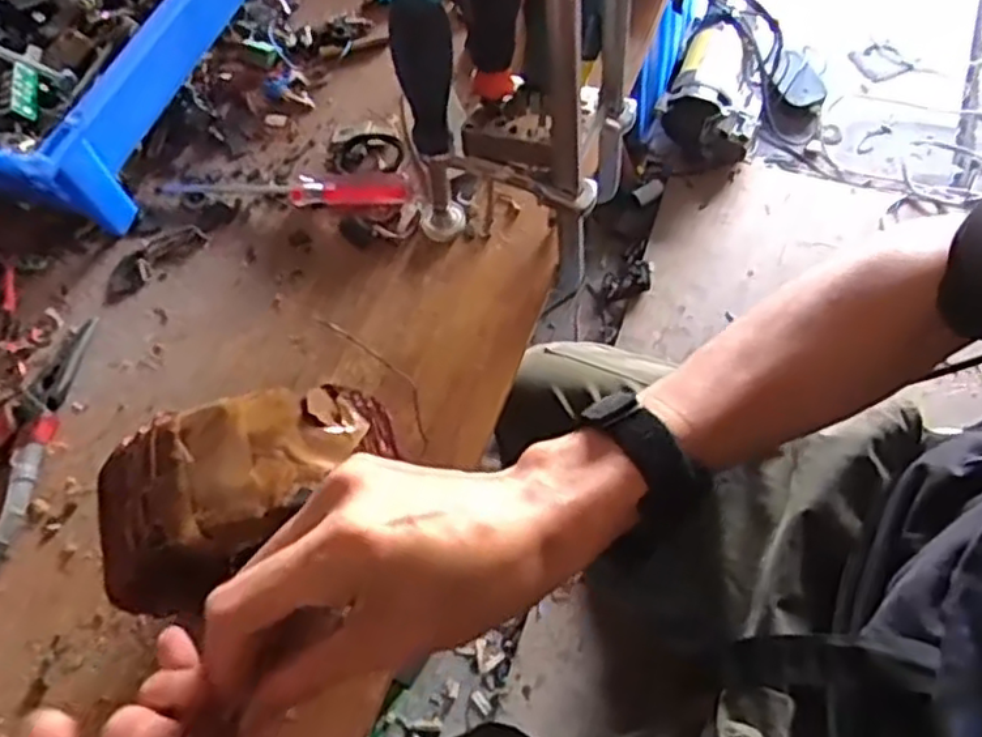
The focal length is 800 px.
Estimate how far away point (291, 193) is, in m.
0.550
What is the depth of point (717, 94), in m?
1.453
